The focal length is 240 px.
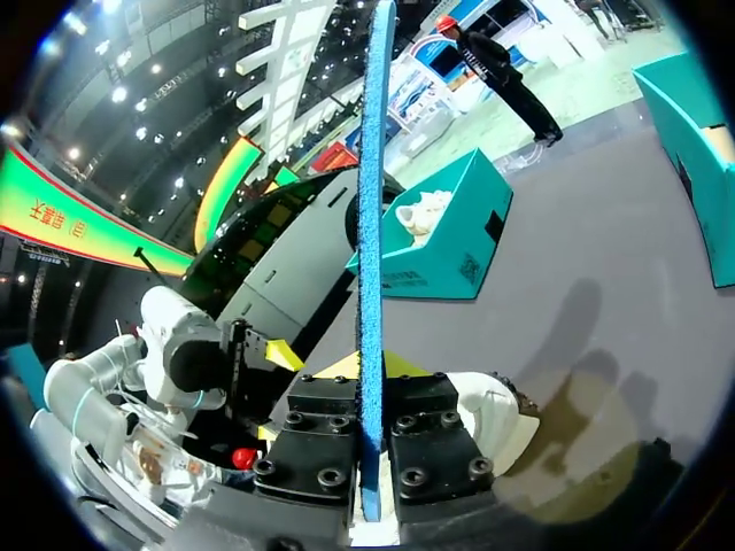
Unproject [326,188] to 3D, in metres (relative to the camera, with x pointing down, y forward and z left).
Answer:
(-0.884, 2.724, 0.537)

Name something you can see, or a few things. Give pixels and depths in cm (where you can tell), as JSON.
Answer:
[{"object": "shoe", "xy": [501, 413], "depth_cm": 16.1}, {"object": "insole", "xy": [370, 207]}]

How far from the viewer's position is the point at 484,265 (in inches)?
16.08

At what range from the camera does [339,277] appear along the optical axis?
8.877 ft

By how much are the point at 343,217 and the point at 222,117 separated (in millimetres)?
5045

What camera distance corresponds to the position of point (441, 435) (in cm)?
6.1

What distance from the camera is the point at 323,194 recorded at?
270.0 centimetres

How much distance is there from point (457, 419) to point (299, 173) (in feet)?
23.395

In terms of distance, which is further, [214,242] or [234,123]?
[234,123]

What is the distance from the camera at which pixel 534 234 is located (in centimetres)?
35.8

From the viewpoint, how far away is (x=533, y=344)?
0.243 metres

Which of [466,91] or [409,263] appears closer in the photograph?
[409,263]

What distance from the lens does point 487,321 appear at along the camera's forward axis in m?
0.337

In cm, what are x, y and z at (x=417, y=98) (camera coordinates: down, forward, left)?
(-469.4, 564.4, -126.2)

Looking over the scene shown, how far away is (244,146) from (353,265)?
22.392 ft

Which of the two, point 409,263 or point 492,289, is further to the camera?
point 409,263

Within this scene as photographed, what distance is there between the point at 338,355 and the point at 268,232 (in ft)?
7.011

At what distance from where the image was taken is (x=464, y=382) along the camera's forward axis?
0.585ft
